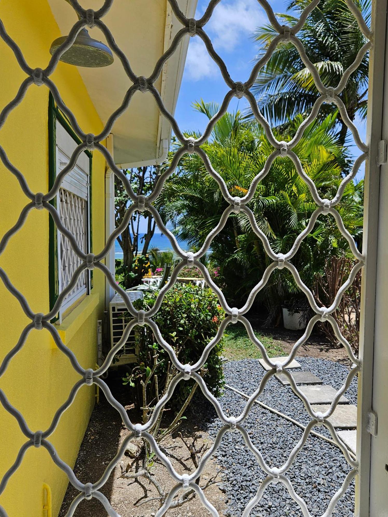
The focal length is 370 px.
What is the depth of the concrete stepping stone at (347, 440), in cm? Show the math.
Endpoints: (353, 429), (354, 454)
Real size ≈ 18.8 cm
Size in the image = √((354 - 353)² + (454 - 429)²) = 25 px
Distance from the camera = focal length × real size / size in the image = 370 × 18.8 / 25 = 278.2 cm
